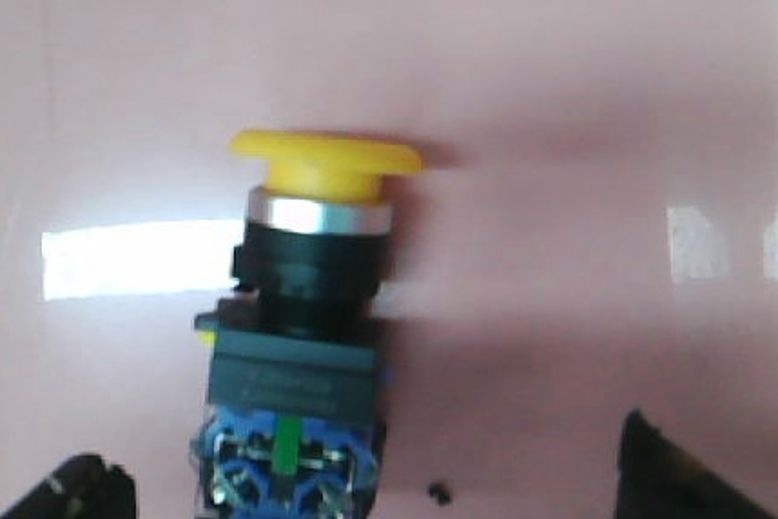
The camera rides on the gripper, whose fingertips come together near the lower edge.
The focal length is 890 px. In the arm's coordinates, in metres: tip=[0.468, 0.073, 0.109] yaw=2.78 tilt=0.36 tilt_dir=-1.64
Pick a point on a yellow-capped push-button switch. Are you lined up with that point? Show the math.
Yellow-capped push-button switch: at (323, 167)
Spot straight below the gripper: (412, 406)
Gap right in the picture ≈ -0.013 m
Gap up in the picture ≈ 0.051 m
Picture right, in the arm's axes = (cos(yaw), sin(yaw)) = (cos(2.78), sin(2.78)) = (-0.935, 0.354)
Picture up, in the arm's axes = (-sin(yaw), cos(yaw)) = (-0.354, -0.935)
Move = gap right * picture right + gap up * picture up = -0.013 * (-0.935, 0.354) + 0.051 * (-0.354, -0.935) = (-0.006, -0.052) m
Target = tip + move = (0.468, 0.073) + (-0.006, -0.052) = (0.462, 0.021) m
Length of the move = sqrt((-0.006)^2 + (-0.052)^2) = 0.052 m
Lined up (within 0.02 m)? 0.052 >= 0.02, so no
